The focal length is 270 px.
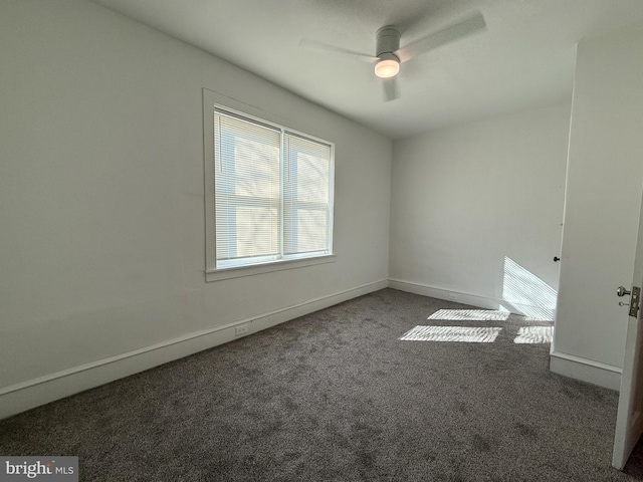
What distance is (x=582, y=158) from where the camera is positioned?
81.9 inches

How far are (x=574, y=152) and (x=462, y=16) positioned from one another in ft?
4.41

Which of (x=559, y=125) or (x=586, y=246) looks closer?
(x=586, y=246)

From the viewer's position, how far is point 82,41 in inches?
70.7

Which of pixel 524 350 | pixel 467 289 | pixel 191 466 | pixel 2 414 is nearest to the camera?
pixel 191 466

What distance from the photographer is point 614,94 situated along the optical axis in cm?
196

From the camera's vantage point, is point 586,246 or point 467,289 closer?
point 586,246

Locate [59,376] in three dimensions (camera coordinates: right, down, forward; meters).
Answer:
(-1.74, 0.90, 1.79)

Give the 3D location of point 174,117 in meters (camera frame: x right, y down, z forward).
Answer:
(-1.22, -1.02, 2.23)

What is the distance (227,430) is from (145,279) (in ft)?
4.28

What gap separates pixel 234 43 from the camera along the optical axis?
222 cm

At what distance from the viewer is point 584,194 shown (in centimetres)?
208

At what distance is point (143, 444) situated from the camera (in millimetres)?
1442

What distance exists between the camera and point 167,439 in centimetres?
148

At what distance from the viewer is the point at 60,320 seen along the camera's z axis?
1795mm

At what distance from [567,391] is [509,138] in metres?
3.00

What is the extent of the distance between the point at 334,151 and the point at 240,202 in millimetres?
1613

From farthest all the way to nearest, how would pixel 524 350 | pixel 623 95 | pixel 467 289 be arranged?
pixel 467 289
pixel 524 350
pixel 623 95

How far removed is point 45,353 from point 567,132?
17.3ft

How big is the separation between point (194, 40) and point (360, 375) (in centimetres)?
303

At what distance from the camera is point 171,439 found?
1.48m

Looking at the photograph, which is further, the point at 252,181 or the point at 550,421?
the point at 252,181

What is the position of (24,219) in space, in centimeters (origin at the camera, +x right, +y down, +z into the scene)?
(-182, -13, 164)
